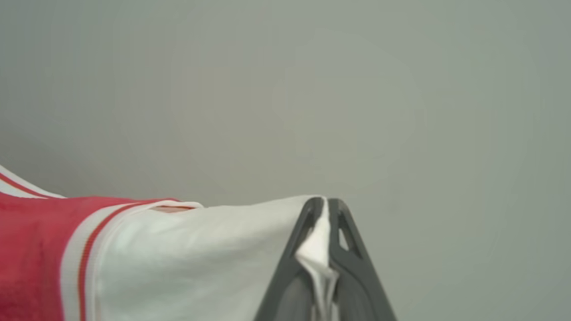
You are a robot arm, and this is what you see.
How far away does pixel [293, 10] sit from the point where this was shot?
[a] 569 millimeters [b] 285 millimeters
[b] 285 millimeters

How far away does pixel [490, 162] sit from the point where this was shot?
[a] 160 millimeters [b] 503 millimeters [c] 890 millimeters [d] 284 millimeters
[d] 284 millimeters

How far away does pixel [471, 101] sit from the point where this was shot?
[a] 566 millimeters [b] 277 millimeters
[b] 277 millimeters

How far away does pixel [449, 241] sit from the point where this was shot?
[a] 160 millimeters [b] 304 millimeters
[b] 304 millimeters

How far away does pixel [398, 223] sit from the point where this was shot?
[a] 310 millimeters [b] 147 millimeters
[a] 310 millimeters

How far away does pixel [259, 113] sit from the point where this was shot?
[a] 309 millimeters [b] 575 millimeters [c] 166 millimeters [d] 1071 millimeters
[a] 309 millimeters

